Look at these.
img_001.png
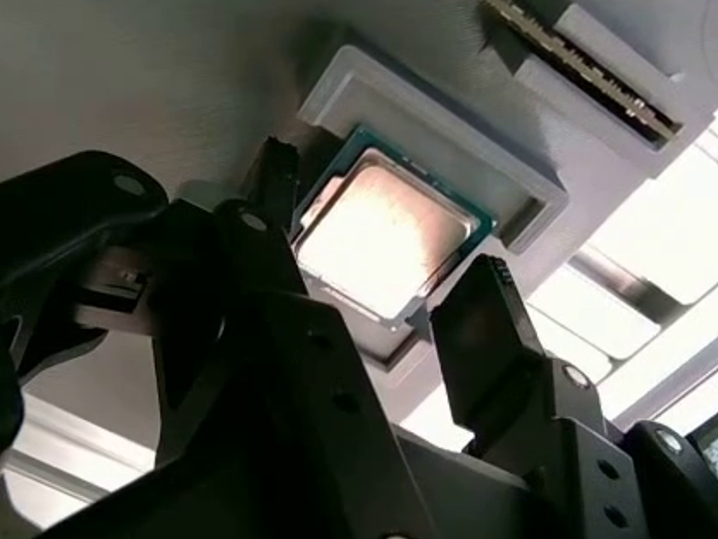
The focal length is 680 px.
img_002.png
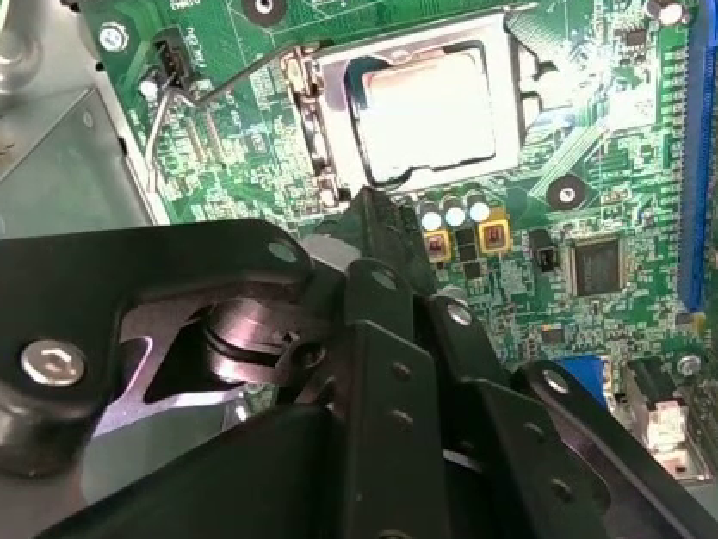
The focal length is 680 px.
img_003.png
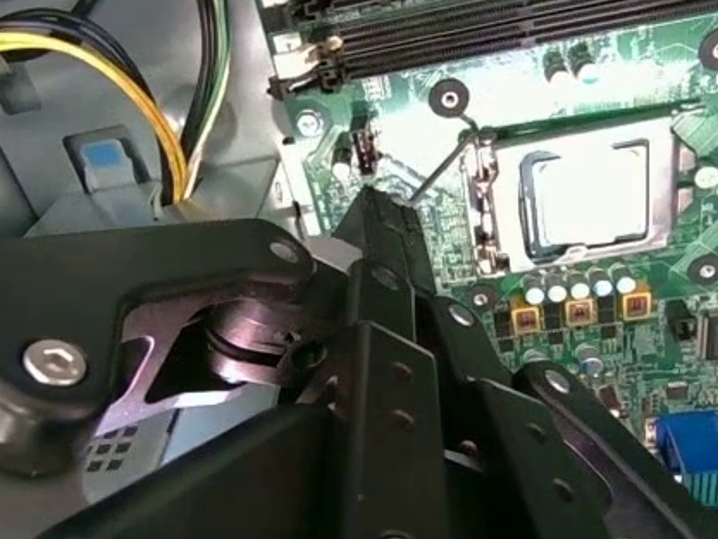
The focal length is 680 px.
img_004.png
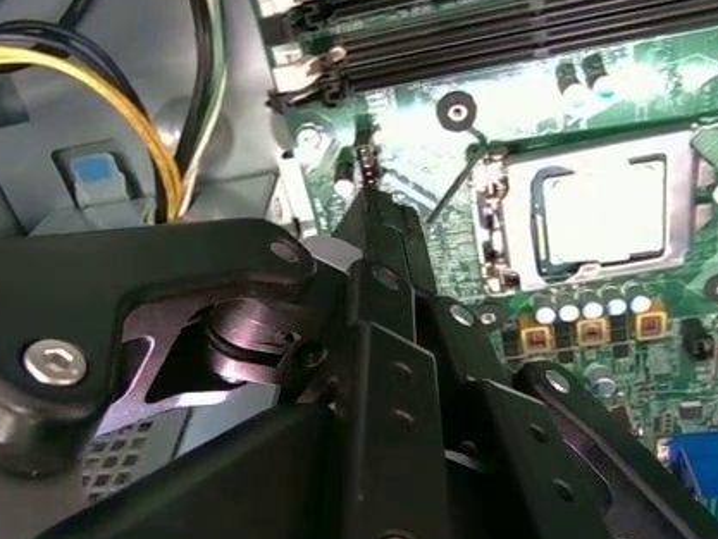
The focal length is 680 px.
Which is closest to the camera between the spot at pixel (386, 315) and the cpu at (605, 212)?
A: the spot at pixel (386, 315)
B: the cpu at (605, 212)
A
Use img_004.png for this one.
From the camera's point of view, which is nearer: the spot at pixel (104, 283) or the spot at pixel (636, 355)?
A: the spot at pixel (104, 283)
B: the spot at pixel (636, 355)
A
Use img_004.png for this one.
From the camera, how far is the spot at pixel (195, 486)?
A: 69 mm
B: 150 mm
A
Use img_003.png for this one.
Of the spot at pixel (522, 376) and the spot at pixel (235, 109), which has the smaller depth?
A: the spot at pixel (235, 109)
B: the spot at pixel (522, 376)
B
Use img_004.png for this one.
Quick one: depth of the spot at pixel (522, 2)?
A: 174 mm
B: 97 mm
A
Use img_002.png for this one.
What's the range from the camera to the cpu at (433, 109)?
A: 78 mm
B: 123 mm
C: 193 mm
C
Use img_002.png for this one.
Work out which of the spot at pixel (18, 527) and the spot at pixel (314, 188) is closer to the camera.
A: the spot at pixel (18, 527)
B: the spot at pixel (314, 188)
A
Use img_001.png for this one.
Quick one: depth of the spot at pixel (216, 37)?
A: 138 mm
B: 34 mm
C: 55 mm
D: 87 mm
A
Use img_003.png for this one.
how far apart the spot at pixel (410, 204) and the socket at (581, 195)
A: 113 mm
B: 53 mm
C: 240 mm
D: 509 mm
B
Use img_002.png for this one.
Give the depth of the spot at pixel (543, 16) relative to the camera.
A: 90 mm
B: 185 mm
B
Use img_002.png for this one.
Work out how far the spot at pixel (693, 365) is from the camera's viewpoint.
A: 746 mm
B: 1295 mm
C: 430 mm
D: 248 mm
D
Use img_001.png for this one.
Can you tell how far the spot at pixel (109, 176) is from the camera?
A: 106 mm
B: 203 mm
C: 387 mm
A
